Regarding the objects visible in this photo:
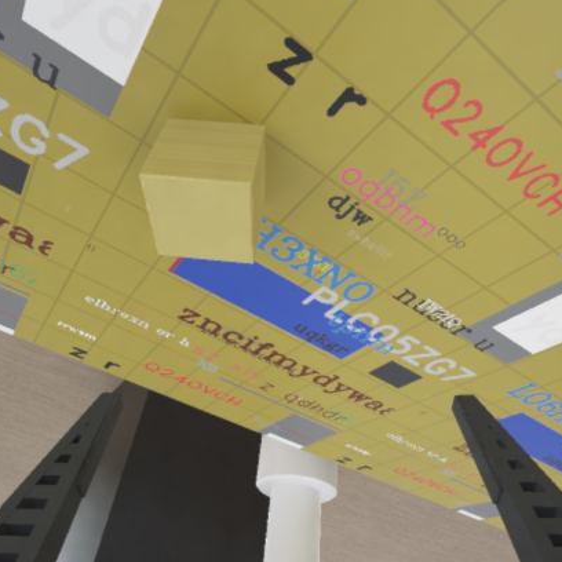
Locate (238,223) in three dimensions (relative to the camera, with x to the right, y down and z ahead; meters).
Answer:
(-0.017, -0.023, 0.178)

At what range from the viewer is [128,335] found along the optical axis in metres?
0.326

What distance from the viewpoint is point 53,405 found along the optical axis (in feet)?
6.462

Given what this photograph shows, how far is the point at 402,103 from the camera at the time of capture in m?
0.179

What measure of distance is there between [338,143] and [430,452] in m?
0.340

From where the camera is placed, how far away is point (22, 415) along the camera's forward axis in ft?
6.865

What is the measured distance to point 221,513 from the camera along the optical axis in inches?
50.30

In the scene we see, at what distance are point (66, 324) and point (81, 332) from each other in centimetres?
1.3

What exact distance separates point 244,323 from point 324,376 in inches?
3.31

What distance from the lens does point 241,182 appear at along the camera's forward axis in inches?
6.43

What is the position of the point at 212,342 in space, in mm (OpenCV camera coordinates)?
(-50, 45, 321)

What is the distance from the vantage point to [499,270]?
0.242 m

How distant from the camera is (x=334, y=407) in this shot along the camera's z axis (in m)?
0.377
